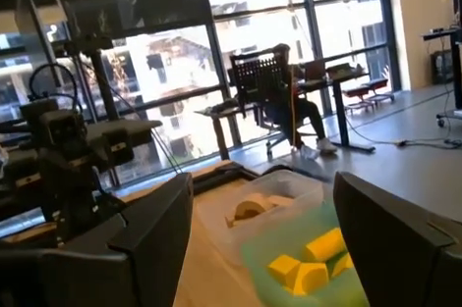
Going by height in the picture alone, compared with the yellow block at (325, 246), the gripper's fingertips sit higher.
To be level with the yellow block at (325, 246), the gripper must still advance 9 in.
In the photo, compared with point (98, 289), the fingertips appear higher.
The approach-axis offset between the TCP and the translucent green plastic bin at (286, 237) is 10 in.
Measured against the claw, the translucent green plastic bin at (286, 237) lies right.
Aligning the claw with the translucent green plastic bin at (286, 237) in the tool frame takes 2 in right and 9 in down.
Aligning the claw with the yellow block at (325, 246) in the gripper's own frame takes 4 in right and 9 in down.
